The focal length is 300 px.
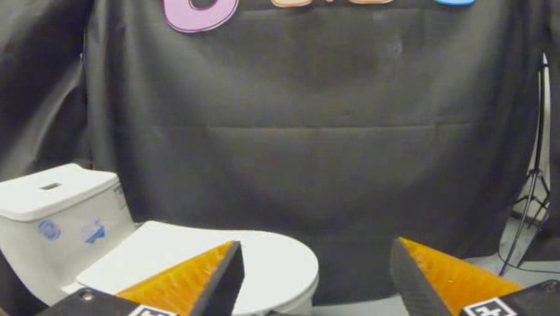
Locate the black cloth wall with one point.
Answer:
(323, 142)

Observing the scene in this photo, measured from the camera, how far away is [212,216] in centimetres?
77.7

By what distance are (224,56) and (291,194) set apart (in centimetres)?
41.9

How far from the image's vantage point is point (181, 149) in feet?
2.400

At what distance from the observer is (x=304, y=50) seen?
655mm

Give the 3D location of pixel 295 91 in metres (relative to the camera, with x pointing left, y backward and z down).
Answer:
(-0.035, -0.679, -0.176)

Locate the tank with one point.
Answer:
(55, 216)

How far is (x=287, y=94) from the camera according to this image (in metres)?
0.681

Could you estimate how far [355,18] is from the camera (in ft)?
2.064

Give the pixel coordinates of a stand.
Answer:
(535,179)

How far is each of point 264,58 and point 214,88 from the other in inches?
5.66

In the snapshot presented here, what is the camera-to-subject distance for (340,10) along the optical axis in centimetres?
62.5

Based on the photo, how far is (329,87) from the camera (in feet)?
2.220

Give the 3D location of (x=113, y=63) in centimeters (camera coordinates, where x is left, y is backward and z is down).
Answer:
(46.6, -68.0, -26.6)

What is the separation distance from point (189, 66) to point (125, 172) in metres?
0.384

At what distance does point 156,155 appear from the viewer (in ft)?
2.428

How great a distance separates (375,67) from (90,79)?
75.7 centimetres
